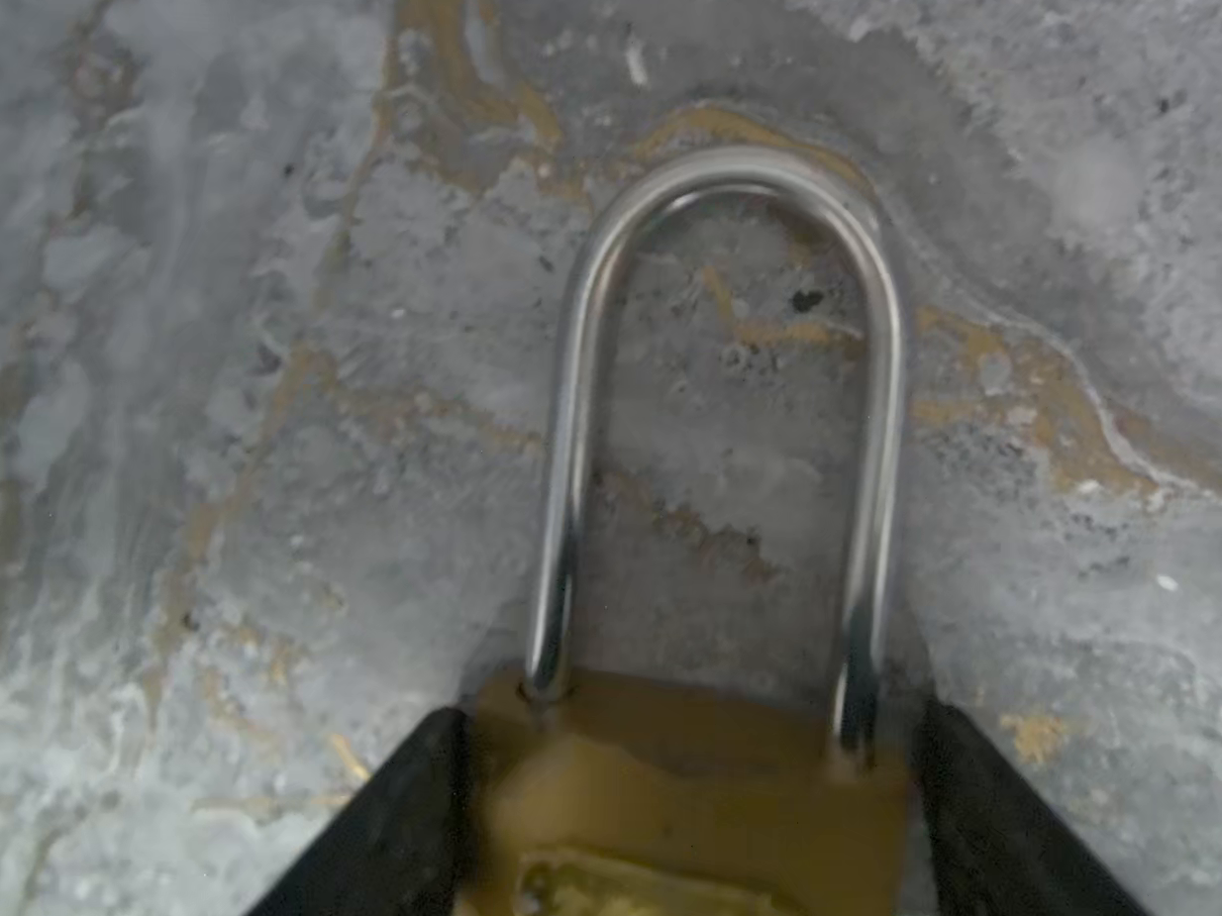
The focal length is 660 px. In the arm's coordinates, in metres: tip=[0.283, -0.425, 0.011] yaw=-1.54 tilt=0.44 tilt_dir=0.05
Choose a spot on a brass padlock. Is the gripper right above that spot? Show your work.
Brass padlock: at (668, 842)
Spot straight below the gripper: (693, 754)
Error right in the picture ~ -0.003 m
Error up in the picture ~ -0.004 m
Picture right, in the arm's axes = (cos(yaw), sin(yaw)) = (cos(-1.54), sin(-1.54)) = (0.031, -1.000)
Picture up, in the arm's axes = (-sin(yaw), cos(yaw)) = (1.000, 0.031)
Move = error right * picture right + error up * picture up = -0.003 * (0.031, -1.000) + (-0.004) * (1.000, 0.031) = (-0.004, 0.003) m
Target = tip + move = (0.283, -0.425) + (-0.004, 0.003) = (0.279, -0.422) m
Length of the move = sqrt((-0.004)**2 + 0.003**2) = 0.005 m
Lined up (within 0.02 m)? 0.005 < 0.02, so yes
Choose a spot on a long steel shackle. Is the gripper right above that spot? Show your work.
Long steel shackle: at (731, 173)
Spot straight below the gripper: (693, 754)
Error right in the picture ~ 0.005 m
Error up in the picture ~ 0.077 m
Picture right, in the arm's axes = (cos(yaw), sin(yaw)) = (cos(-1.54), sin(-1.54)) = (0.031, -1.000)
Picture up, in the arm's axes = (-sin(yaw), cos(yaw)) = (1.000, 0.031)
Move = error right * picture right + error up * picture up = 0.005 * (0.031, -1.000) + 0.077 * (1.000, 0.031) = (0.077, -0.003) m
Target = tip + move = (0.283, -0.425) + (0.077, -0.003) = (0.360, -0.428) m
Length of the move = sqrt(0.077**2 + (-0.003)**2) = 0.077 m
Lined up (within 0.02 m)? 0.077 >= 0.02, so no
